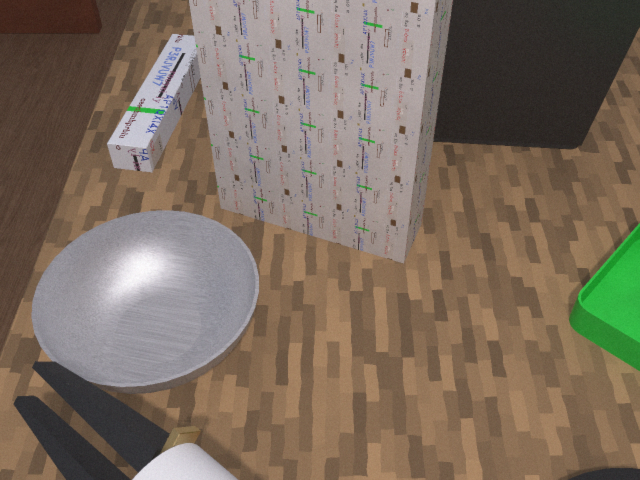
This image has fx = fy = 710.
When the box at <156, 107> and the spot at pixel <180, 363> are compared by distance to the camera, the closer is the spot at pixel <180, 363>.
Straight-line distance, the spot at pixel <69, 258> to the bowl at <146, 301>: 3.0 in.
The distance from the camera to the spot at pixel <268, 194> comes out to 26.9 in.
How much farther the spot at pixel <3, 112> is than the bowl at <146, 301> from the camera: 55.5 in.
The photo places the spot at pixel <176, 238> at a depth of 25.7 in.
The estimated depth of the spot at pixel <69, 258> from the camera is 24.3 in.
